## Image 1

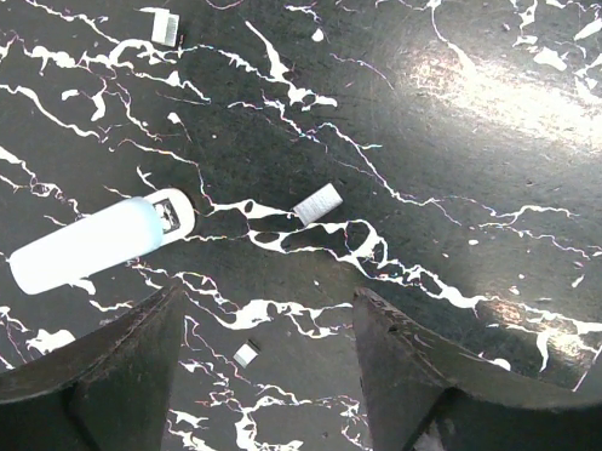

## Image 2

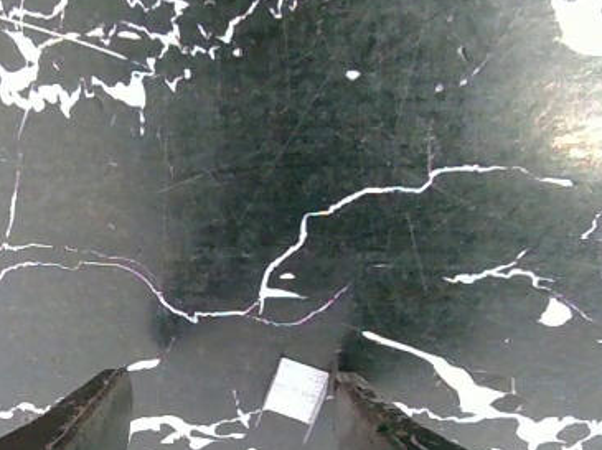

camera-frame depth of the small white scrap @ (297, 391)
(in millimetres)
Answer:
156
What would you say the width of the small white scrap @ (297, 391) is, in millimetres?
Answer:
13
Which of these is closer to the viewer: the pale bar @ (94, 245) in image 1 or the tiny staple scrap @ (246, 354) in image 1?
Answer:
pale bar
